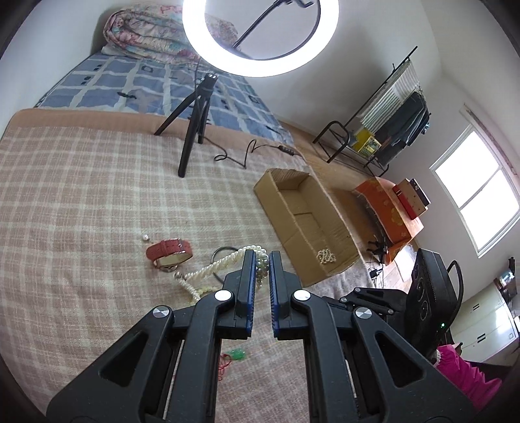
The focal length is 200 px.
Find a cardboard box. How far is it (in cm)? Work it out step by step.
Position in the image: (307, 224)
Opposite edges: (279, 168), (334, 274)
Size in pixels = √((334 - 279)² + (274 - 168)²) = 119 px
True size ≈ 27.9 cm
Depth = focal length × true size / size in pixels = 200 × 27.9 / 119 = 46.9 cm
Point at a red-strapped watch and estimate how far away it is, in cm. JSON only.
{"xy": [166, 254], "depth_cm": 22.2}
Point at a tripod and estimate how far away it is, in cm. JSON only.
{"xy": [204, 90], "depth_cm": 31.6}
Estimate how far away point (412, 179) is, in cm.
165.0
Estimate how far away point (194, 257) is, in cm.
28.9
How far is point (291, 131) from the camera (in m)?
1.942
